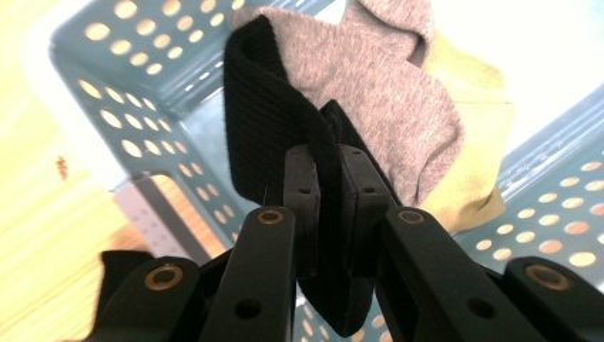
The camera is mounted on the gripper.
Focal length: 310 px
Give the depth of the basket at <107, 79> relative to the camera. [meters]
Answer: I'd estimate 0.148 meters.
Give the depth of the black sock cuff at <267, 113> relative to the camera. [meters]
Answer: I'd estimate 0.131 meters.
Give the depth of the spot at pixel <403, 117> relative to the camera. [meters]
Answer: I'd estimate 0.162 meters.
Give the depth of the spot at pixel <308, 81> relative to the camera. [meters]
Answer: I'd estimate 0.169 meters.
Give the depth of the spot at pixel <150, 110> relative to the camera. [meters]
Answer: I'd estimate 0.171 meters.
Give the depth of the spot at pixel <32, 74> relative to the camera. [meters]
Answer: I'd estimate 0.115 meters.
